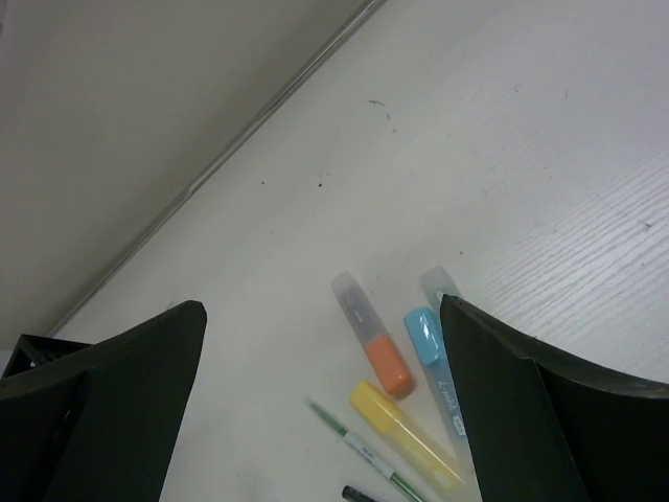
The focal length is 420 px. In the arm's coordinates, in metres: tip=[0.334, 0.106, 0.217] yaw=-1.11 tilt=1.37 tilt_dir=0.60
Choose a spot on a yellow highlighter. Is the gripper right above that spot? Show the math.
Yellow highlighter: pixel (440, 470)
Spot straight below the gripper: (487, 378)
Error right in the image ≈ -0.040 m
Error up in the image ≈ -0.058 m
Image right, in the arm's axes = (cos(yaw), sin(yaw)) = (cos(-1.11), sin(-1.11)) = (0.445, -0.896)
Image up, in the arm's axes = (-sin(yaw), cos(yaw)) = (0.896, 0.445)
Move = error right · image right + error up · image up = -0.040 · (0.445, -0.896) + (-0.058) · (0.896, 0.445) = (-0.070, 0.010) m
Goal = tip + move = (0.334, 0.106) + (-0.070, 0.010) = (0.264, 0.116) m
Length of the move = √((-0.070)² + 0.010²) = 0.071 m
Lined up (within 0.02 m)? 0.071 ≥ 0.02, so no
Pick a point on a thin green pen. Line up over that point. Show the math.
Thin green pen: pixel (351, 439)
Spot straight below the gripper: (487, 378)
Error right in the image ≈ -0.115 m
Error up in the image ≈ -0.037 m
Image right, in the arm's axes = (cos(yaw), sin(yaw)) = (cos(-1.11), sin(-1.11)) = (0.445, -0.896)
Image up, in the arm's axes = (-sin(yaw), cos(yaw)) = (0.896, 0.445)
Move = error right · image right + error up · image up = -0.115 · (0.445, -0.896) + (-0.037) · (0.896, 0.445) = (-0.084, 0.087) m
Goal = tip + move = (0.334, 0.106) + (-0.084, 0.087) = (0.250, 0.193) m
Length of the move = √((-0.084)² + 0.087²) = 0.121 m
Lined up before the move (within 0.02 m)? 0.121 ≥ 0.02, so no
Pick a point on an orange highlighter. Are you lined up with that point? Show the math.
Orange highlighter: pixel (384, 356)
Spot straight below the gripper: (487, 378)
Error right in the image ≈ -0.071 m
Error up in the image ≈ 0.022 m
Image right, in the arm's axes = (cos(yaw), sin(yaw)) = (cos(-1.11), sin(-1.11)) = (0.445, -0.896)
Image up, in the arm's axes = (-sin(yaw), cos(yaw)) = (0.896, 0.445)
Move = error right · image right + error up · image up = -0.071 · (0.445, -0.896) + 0.022 · (0.896, 0.445) = (-0.012, 0.073) m
Goal = tip + move = (0.334, 0.106) + (-0.012, 0.073) = (0.322, 0.179) m
Length of the move = √((-0.012)² + 0.073²) = 0.074 m
Lined up (within 0.02 m)? 0.074 ≥ 0.02, so no
